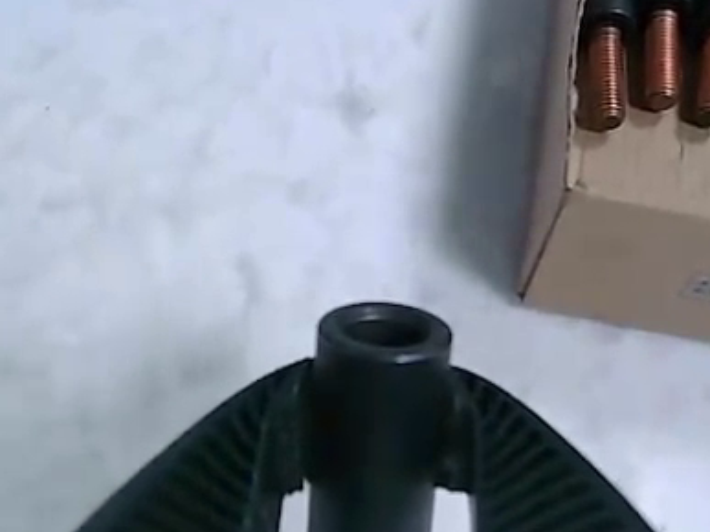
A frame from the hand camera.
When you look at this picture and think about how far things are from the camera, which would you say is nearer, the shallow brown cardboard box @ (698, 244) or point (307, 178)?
shallow brown cardboard box @ (698, 244)
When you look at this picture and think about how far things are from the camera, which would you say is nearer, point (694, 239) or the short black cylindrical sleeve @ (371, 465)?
short black cylindrical sleeve @ (371, 465)
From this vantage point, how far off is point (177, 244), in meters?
0.218
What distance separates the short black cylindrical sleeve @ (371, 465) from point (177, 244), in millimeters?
111
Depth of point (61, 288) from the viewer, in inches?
8.4
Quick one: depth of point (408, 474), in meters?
0.126
